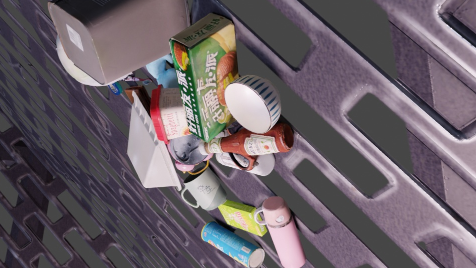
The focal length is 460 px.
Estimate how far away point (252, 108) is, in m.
0.85
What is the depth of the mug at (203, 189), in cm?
129.1
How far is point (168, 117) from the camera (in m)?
1.00
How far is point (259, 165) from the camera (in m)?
1.03
